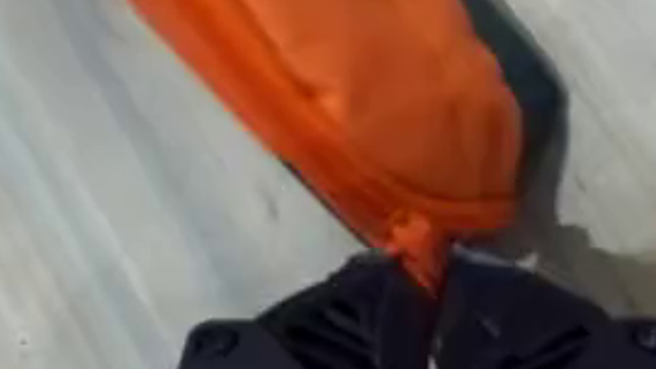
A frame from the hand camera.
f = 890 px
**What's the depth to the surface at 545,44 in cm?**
26.3 cm

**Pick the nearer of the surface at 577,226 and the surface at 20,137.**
The surface at 577,226

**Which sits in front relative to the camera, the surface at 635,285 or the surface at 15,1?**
The surface at 635,285

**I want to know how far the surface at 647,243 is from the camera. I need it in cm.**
24.9 cm

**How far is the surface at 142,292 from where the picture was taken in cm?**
35.1 cm

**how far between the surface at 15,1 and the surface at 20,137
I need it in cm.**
5.6 cm

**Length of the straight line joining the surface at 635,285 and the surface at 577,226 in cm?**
2.4 cm

